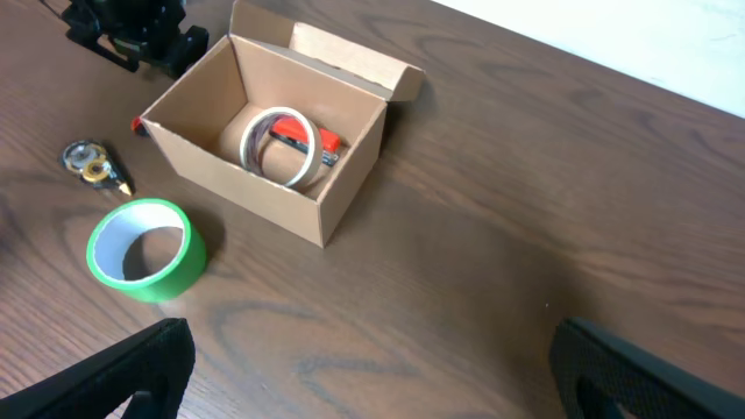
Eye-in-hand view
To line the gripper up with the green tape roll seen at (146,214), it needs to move 22.3 cm left.
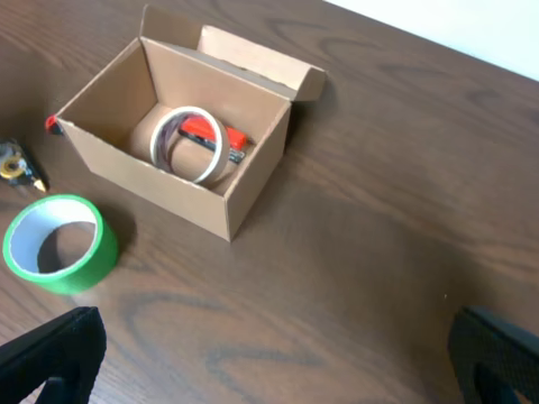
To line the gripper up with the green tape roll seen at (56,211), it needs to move 22.6 cm left.
